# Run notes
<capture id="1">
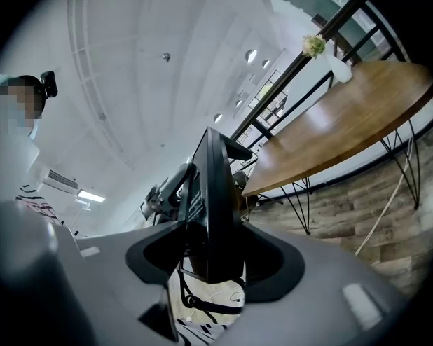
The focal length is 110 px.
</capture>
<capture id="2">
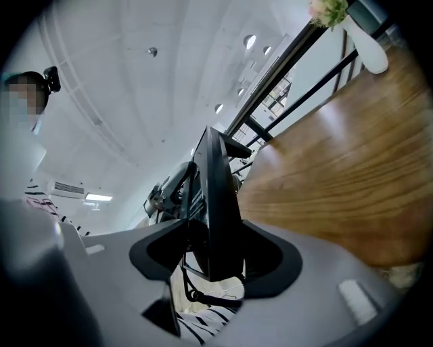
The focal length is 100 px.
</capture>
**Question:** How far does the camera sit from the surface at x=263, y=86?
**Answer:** 56.5 cm

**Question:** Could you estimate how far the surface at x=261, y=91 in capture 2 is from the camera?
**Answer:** 60.3 cm

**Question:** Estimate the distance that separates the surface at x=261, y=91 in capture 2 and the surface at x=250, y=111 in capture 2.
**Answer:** 20.5 cm

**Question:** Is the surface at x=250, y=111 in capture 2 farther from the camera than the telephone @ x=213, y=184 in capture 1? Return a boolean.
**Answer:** true

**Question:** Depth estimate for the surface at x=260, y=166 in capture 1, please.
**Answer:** 91.0 cm

